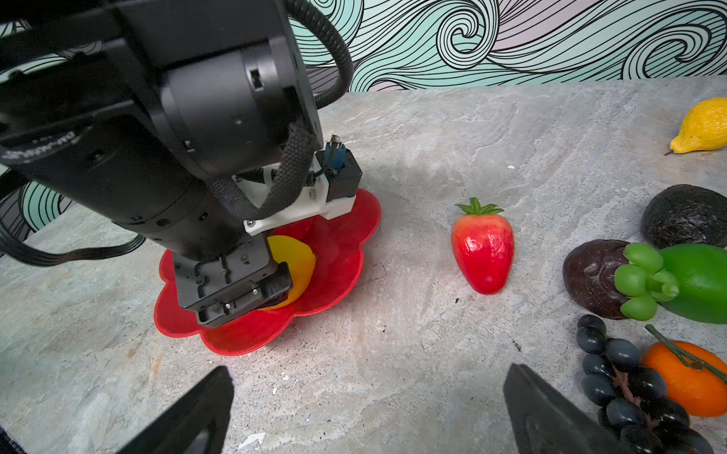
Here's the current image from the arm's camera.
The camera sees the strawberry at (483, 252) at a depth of 255 millimeters.
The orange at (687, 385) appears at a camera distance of 170 millimeters.
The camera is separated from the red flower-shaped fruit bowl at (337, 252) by 336 millimeters.
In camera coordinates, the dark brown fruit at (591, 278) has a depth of 211 millimeters.
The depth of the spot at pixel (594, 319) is 215 millimeters.
